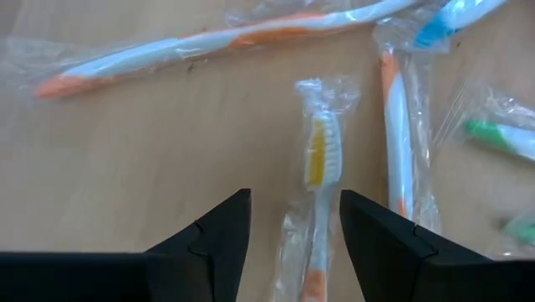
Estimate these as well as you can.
<question>How much reach is still needed along the approach axis to get level with the wrapped yellow-and-orange toothbrush at (316, 168)?</question>
<answer>0.9 cm</answer>
<question>Seen from my wrist camera, is the wrapped yellow-and-orange toothbrush at (316, 168) above or below my line, and how far?</question>
<answer>up: 1.0 cm</answer>
<question>How far apart sideways are the gripper tips and the wrapped yellow-and-orange toothbrush at (316, 168), and in what direction?</question>
<answer>right: 1.0 cm</answer>
